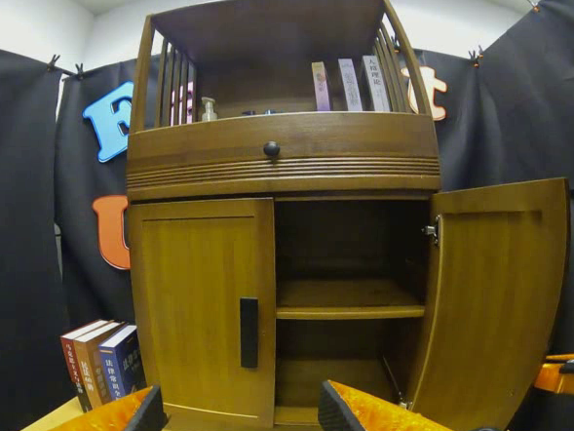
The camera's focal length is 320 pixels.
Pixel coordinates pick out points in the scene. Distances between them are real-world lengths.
Between pixel (455,275) and pixel (104,64), the distance is 1.462 m.
The extra depth of pixel (104,64) over pixel (19,148) is 0.261 m.
As the crow flies, pixel (19,148) to pixel (440,332) is 1.314 m.
As the crow flies, pixel (320,322) to pixel (44,183) is 1.102 m.
Seen from the camera, pixel (391,417) lies at a depth of 0.098 m.
